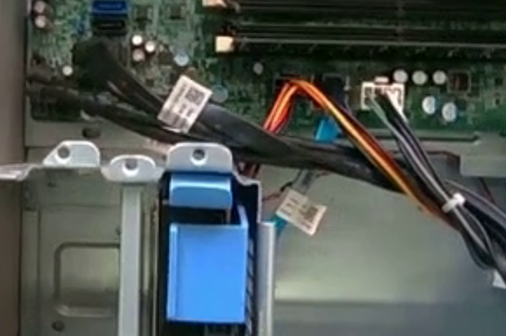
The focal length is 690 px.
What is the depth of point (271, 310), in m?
0.20
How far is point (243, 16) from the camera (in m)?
0.32
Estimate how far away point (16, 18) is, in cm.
29.6
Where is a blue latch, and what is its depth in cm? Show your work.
Position in the image: (206, 265)
Opposite edges: (207, 323), (210, 175)
Size in the image = √((210 − 207)² + (323 − 175)²) = 148 px
Actual size ≈ 4.0 cm
Distance from the camera = focal length × actual size / size in the image = 690 × 4.0 / 148 = 18.6 cm
